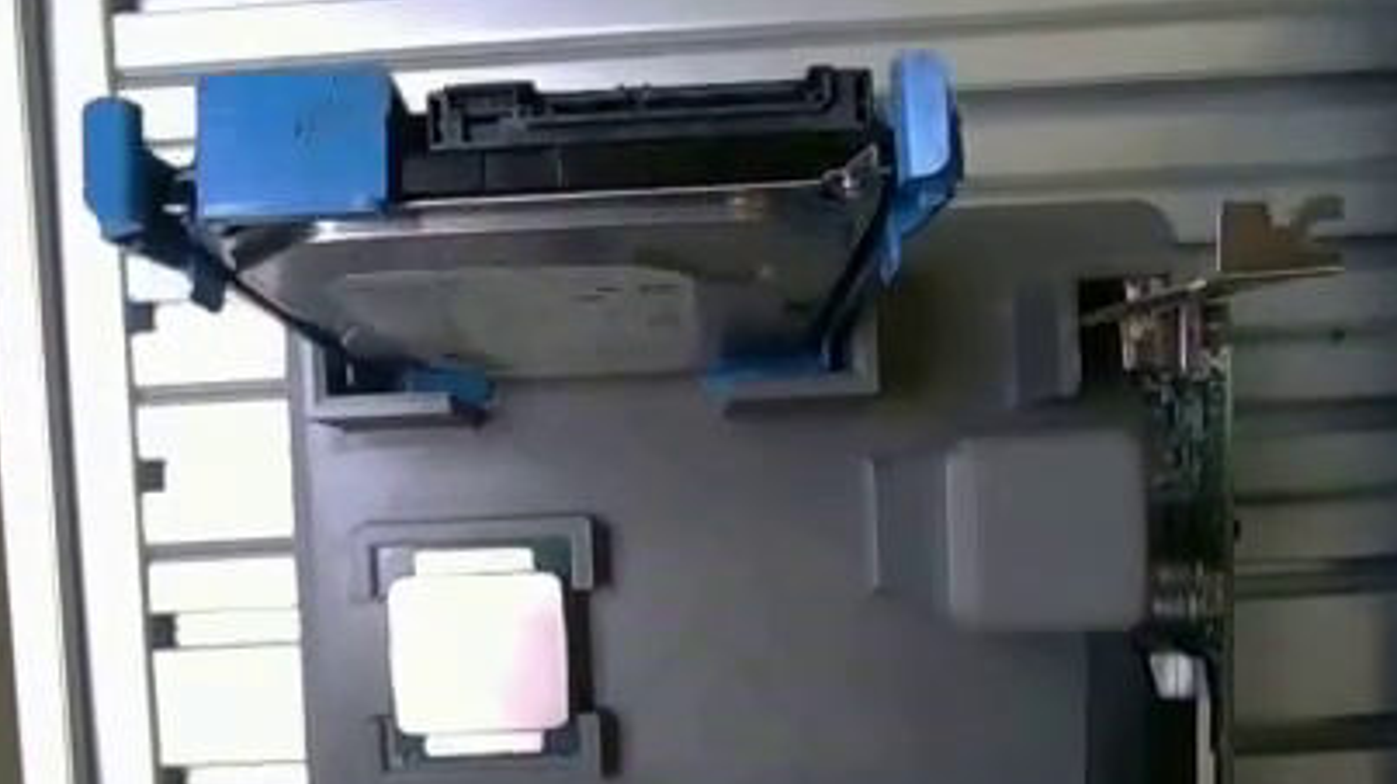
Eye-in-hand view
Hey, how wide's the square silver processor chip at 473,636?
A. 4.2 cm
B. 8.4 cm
A. 4.2 cm
